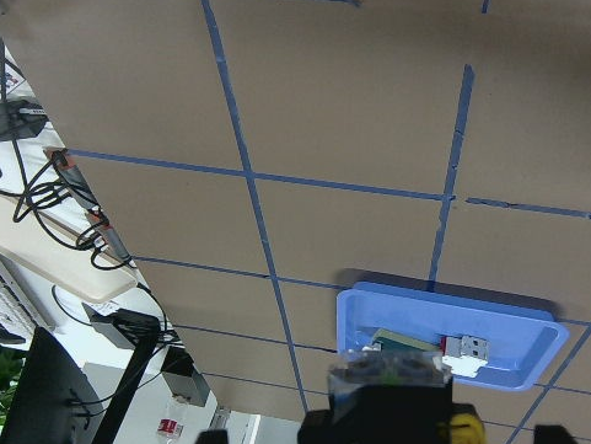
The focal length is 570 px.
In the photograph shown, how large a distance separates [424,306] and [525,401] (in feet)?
1.262

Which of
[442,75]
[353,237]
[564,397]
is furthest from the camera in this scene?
[564,397]

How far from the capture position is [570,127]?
0.531 m

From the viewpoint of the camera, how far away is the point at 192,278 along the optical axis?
3.140 ft

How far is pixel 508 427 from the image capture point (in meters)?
1.185

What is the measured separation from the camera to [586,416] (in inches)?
41.27

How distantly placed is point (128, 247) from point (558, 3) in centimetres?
70.3

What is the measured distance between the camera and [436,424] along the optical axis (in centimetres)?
14.8

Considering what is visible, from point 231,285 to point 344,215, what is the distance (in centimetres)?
29.9

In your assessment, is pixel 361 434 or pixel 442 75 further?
pixel 442 75

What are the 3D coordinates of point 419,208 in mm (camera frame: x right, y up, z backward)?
(149, 16, -678)

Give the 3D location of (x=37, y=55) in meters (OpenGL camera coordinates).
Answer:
(-0.272, 0.175, -0.630)

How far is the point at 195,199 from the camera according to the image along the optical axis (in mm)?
772

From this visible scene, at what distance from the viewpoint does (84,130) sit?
2.337ft

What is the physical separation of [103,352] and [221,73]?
1.228 metres

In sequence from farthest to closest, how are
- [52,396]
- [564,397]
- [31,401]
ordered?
1. [52,396]
2. [31,401]
3. [564,397]

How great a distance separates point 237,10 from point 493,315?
566 millimetres

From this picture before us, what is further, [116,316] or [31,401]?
[116,316]

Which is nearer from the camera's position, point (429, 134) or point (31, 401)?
point (429, 134)

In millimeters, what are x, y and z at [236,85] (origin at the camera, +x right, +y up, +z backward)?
(-60, 139, -594)

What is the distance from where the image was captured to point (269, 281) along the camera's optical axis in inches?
35.68

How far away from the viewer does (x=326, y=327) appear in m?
0.996

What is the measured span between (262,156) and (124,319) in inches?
33.00
